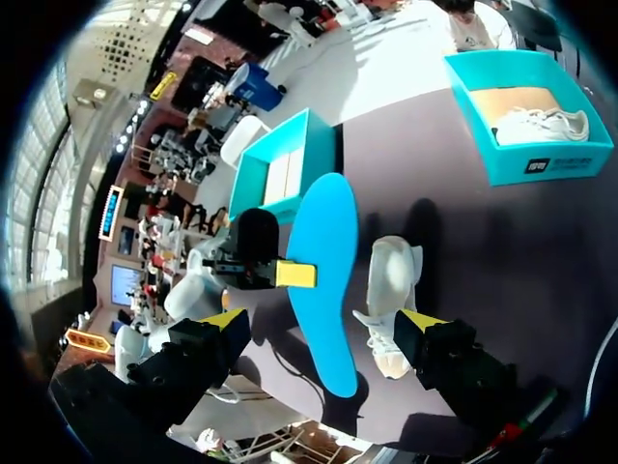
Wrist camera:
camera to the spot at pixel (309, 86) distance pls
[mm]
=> 2213
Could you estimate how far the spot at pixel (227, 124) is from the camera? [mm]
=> 2965
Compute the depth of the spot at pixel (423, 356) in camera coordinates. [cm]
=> 7.4
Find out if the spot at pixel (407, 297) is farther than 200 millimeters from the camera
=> yes
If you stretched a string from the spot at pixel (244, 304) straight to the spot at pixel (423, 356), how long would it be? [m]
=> 0.809
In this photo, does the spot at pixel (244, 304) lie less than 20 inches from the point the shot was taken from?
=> no
